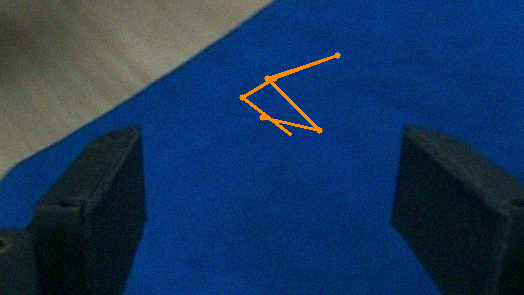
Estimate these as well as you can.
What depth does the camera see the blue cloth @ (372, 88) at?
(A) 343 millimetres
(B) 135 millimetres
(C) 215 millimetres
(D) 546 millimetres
(C)

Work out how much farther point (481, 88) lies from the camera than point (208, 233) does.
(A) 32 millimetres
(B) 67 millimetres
(A)

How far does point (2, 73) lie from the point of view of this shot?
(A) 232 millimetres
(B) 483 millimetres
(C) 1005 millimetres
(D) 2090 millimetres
(A)

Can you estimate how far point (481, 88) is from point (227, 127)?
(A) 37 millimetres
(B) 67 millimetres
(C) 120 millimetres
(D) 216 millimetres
(C)

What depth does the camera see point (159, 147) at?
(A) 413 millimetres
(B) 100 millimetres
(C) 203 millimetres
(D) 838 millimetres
(C)

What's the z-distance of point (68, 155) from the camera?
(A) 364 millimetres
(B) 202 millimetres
(B)

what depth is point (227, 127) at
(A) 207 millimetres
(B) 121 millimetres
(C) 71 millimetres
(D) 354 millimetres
(A)

